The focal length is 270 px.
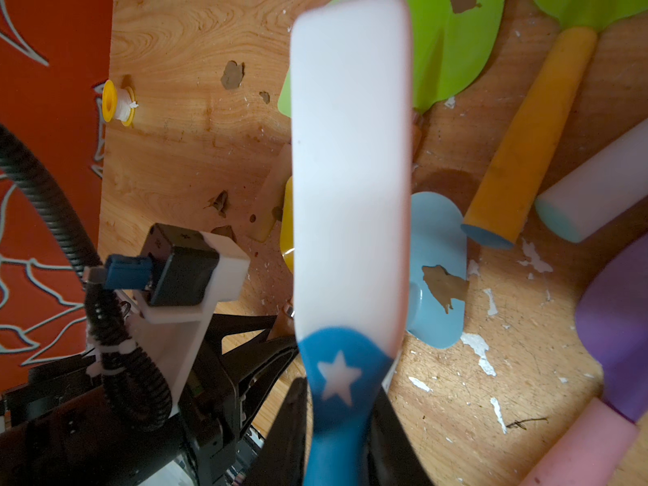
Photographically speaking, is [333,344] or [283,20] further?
[283,20]

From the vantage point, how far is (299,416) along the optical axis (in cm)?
6.7

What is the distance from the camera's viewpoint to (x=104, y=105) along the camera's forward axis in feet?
1.466

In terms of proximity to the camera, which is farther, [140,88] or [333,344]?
[140,88]

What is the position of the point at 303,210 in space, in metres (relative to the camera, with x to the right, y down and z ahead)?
(-0.005, -0.008, 0.071)

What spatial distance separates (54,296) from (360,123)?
74.8 cm

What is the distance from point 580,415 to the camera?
0.433 ft

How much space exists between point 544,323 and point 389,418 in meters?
0.133

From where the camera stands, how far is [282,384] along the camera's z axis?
10.50 inches

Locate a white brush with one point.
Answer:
(349, 168)

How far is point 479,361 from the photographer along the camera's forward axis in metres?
0.164

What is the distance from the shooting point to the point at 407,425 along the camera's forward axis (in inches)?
7.62

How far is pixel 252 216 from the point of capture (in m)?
0.281

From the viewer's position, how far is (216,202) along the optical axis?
320mm

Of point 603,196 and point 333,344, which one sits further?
point 603,196

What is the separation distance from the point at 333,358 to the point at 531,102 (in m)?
0.146

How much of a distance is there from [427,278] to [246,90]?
0.246m

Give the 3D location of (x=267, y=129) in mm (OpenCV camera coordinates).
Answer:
(-54, -103, 265)
